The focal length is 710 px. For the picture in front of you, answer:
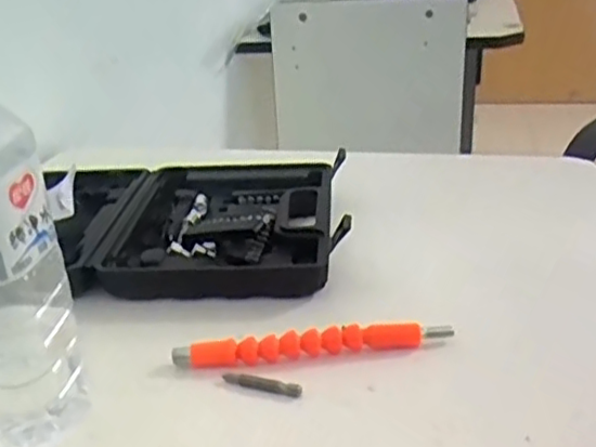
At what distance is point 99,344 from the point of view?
17.66 inches

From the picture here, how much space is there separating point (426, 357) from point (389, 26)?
98.7cm

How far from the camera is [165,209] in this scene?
0.613 m

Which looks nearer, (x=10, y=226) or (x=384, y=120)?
(x=10, y=226)

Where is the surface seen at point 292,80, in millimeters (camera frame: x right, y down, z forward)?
(-12, -284, 1428)

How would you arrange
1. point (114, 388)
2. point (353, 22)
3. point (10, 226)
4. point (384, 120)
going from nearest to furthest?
point (10, 226), point (114, 388), point (353, 22), point (384, 120)

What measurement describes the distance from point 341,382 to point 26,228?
197 mm

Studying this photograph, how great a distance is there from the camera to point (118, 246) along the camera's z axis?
534 millimetres

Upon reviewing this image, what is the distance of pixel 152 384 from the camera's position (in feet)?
1.373

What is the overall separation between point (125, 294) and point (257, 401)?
14.8 centimetres

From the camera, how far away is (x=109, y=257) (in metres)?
0.516

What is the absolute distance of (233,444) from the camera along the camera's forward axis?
0.368 m

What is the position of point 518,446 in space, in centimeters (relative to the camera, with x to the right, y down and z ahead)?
(11.0, 11.1, 35.9)

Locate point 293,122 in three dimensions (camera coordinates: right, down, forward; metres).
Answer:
(-0.011, -0.208, 1.481)

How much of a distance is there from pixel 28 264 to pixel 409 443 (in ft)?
0.676

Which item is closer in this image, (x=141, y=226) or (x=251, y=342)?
(x=251, y=342)

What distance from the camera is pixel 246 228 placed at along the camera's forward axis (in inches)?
20.67

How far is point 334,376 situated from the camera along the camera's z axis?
0.417 m

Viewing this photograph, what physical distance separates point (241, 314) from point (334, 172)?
0.193m

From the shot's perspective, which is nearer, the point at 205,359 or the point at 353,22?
the point at 205,359

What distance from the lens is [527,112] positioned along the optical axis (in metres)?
2.460

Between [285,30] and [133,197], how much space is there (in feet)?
2.784

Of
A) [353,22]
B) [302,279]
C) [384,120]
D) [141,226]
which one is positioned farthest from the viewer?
[384,120]
